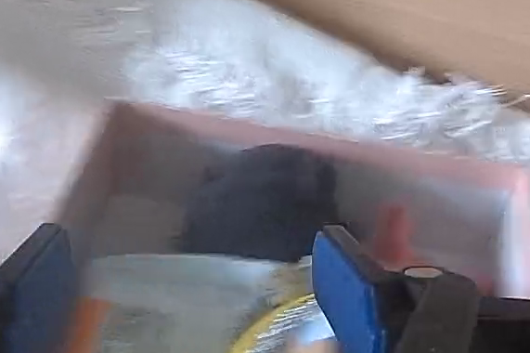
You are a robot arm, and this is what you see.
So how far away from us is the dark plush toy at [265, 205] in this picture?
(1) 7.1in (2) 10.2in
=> 2
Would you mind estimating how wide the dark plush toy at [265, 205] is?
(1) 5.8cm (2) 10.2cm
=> 1
